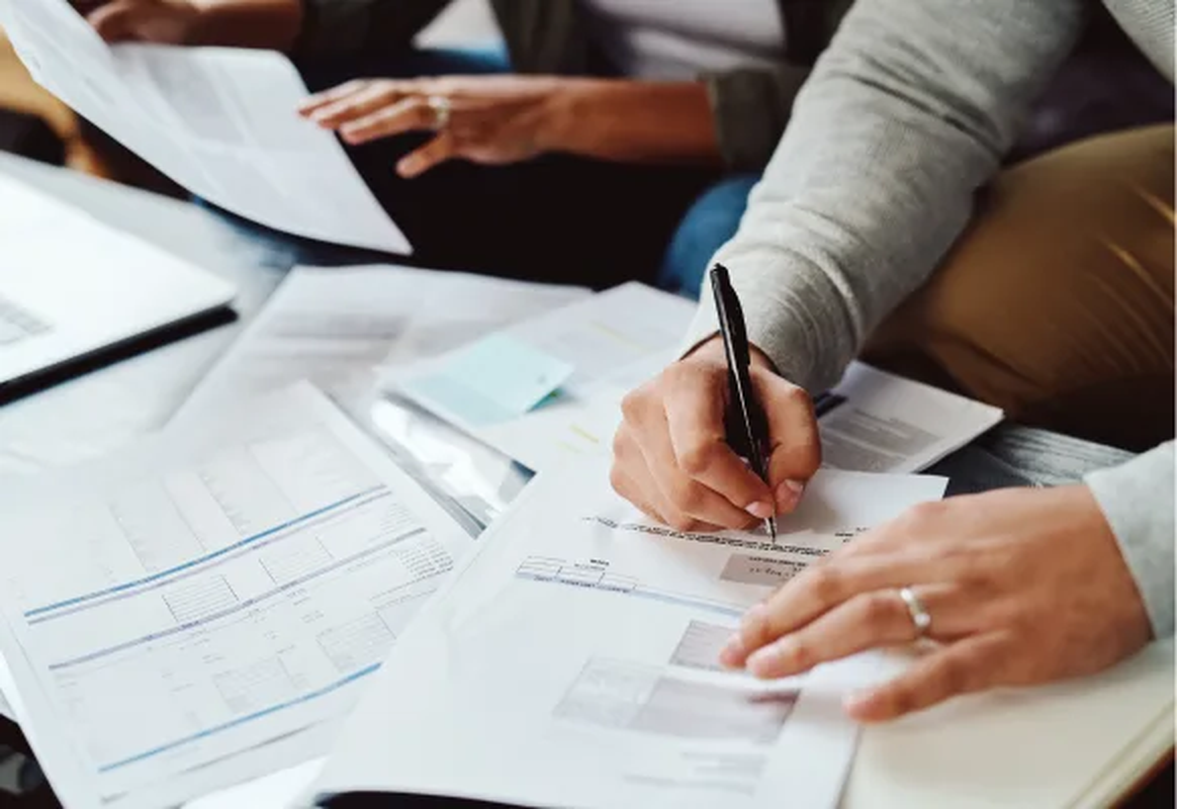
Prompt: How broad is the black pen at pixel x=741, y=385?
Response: 1.0 centimetres.

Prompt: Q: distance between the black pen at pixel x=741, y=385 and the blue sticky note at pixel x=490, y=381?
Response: 20.1 centimetres.

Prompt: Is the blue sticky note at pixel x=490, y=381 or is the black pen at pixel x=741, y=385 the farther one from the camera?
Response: The blue sticky note.

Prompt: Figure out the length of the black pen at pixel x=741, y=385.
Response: 12.7 centimetres.

